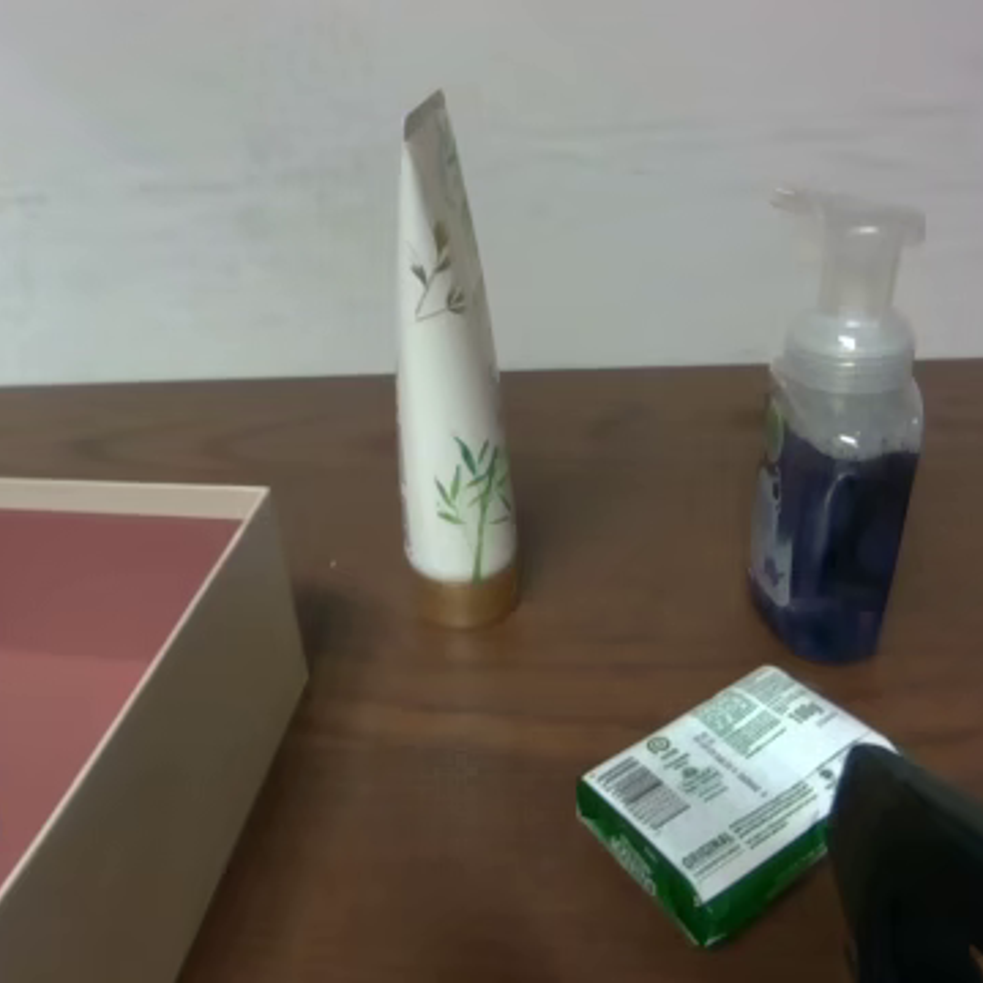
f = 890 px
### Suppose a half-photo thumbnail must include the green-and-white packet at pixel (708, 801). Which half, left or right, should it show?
right

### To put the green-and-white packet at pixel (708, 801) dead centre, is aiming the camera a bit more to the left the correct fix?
no

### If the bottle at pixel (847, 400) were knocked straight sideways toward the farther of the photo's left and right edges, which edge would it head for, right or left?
left

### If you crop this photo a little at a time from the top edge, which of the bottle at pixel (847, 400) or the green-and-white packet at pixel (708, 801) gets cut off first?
the bottle

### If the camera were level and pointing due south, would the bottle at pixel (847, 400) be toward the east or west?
west

